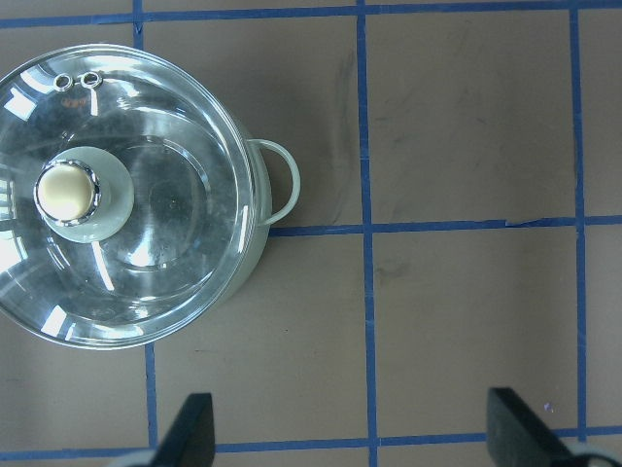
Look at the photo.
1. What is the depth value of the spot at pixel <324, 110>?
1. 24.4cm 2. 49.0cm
2. 49.0cm
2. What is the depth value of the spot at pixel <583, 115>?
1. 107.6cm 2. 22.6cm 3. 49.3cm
3. 49.3cm
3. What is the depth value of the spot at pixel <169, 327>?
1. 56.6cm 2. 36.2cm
2. 36.2cm
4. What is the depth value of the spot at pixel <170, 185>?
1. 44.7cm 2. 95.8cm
1. 44.7cm
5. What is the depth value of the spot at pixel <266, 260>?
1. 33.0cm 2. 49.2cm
2. 49.2cm
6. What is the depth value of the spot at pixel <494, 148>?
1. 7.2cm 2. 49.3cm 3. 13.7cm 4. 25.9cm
2. 49.3cm
